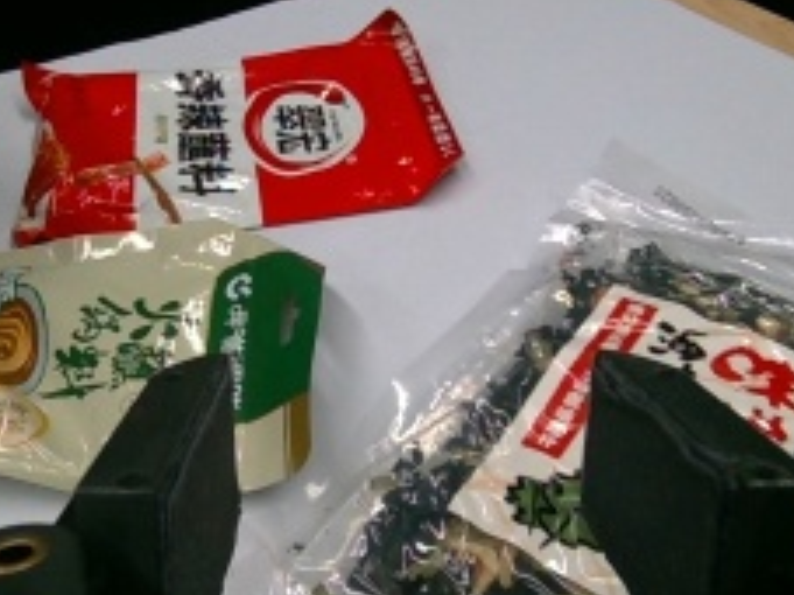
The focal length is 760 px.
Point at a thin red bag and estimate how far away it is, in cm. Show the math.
Position in the image: (295, 134)
Opposite edges: (32, 162), (440, 102)
Apparent size = sqrt((440 - 32)**2 + (162 - 102)**2) = 412 px
True size ~ 20.5 cm
Depth = focal length * true size / apparent size = 760 * 20.5 / 412 = 37.8 cm
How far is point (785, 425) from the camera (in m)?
0.23
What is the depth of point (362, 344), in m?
0.30
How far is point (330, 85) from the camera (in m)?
0.42
